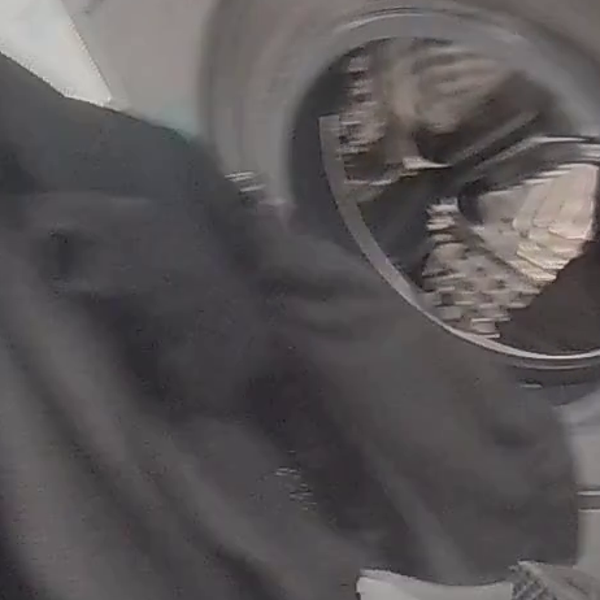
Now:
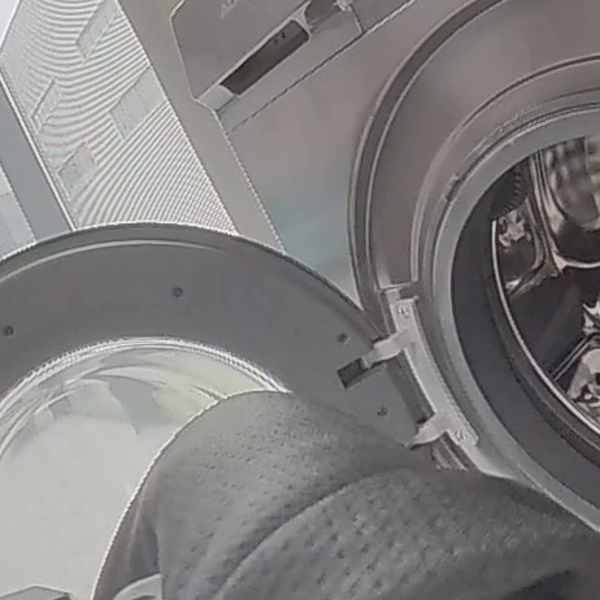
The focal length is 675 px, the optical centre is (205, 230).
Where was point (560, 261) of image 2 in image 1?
[414, 161]
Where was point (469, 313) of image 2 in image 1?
[303, 200]
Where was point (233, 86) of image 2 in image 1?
out of view
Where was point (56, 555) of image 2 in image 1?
out of view
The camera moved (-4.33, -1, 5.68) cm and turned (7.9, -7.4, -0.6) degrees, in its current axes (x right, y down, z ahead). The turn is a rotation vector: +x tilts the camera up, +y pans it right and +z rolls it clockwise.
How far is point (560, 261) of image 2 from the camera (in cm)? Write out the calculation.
Same point in image 1: (414, 161)
Lens distortion: too large to triangulate
Estimated depth ≈ 69.9 cm
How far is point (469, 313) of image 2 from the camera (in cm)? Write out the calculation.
Same point in image 1: (303, 200)
Lens distortion: too large to triangulate
Estimated depth ≈ 47.2 cm
